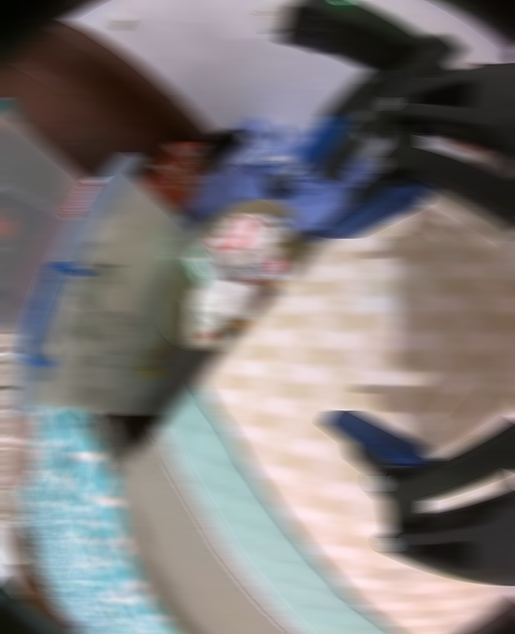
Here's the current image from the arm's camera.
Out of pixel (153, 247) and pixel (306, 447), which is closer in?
pixel (306, 447)
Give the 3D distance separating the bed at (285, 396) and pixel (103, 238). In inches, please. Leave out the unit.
11.7
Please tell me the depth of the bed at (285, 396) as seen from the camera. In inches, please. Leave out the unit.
7.2
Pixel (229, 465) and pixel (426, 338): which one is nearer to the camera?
pixel (426, 338)
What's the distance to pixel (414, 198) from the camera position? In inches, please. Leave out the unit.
2.6
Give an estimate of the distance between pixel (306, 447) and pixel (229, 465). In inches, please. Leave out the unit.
3.0
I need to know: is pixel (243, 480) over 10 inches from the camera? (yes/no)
No
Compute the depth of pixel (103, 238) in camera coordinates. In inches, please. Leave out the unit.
10.1
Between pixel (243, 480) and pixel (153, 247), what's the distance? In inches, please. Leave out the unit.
12.7
